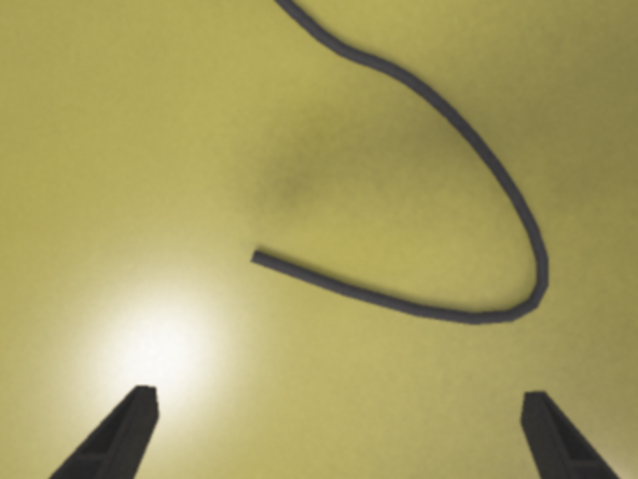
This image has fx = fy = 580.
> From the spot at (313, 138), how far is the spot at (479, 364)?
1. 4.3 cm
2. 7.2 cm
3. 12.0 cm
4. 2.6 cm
3
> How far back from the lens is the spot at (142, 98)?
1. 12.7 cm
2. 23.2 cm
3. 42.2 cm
2
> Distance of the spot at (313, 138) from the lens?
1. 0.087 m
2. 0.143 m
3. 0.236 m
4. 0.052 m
3
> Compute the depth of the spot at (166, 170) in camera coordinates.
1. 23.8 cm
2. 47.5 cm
1
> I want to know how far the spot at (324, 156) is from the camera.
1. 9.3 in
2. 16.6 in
1
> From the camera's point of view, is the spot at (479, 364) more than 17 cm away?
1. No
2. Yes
2
